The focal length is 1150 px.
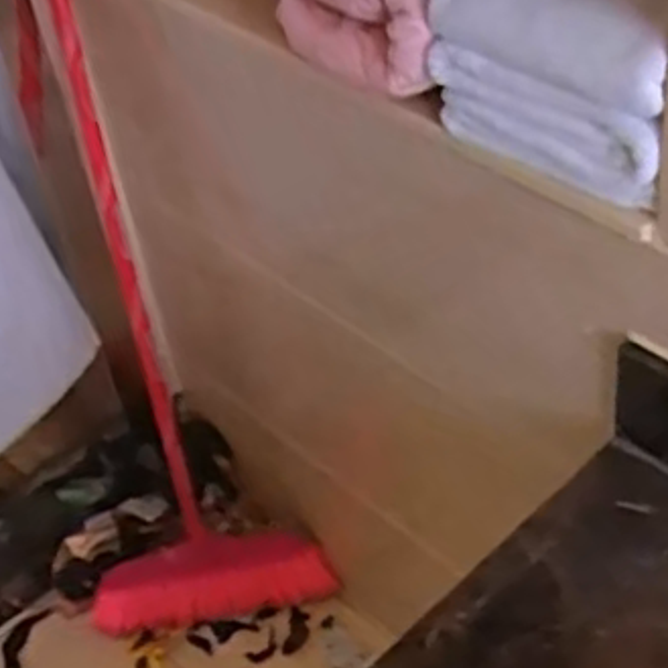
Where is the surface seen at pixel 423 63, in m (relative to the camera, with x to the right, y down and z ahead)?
(0.065, -0.197, 0.825)

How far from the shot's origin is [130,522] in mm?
1845

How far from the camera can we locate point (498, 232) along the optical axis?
149.9 centimetres

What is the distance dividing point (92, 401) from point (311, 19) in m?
1.245

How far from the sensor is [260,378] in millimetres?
1772

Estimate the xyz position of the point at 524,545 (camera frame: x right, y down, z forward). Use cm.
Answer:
(14.2, 15.7, 86.0)

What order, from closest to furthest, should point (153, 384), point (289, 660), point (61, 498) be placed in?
point (153, 384) → point (289, 660) → point (61, 498)

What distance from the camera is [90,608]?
1777mm

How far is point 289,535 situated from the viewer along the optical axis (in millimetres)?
1754

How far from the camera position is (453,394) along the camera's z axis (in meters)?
1.666

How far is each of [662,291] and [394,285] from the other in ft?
1.231

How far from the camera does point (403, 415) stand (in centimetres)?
171.5

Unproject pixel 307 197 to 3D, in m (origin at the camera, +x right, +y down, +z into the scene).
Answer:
(-0.036, -0.184, 1.550)

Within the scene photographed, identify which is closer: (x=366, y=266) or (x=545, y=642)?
(x=545, y=642)

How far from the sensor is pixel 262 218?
5.212 ft

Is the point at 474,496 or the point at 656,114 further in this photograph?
the point at 474,496

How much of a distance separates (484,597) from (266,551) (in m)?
0.942

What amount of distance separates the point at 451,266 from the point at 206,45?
468 millimetres

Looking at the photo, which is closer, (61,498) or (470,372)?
(470,372)

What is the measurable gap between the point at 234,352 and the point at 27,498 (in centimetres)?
46.1

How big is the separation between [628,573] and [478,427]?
2.717 feet

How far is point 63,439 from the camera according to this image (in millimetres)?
2058

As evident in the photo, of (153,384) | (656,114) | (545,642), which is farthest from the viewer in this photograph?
(153,384)
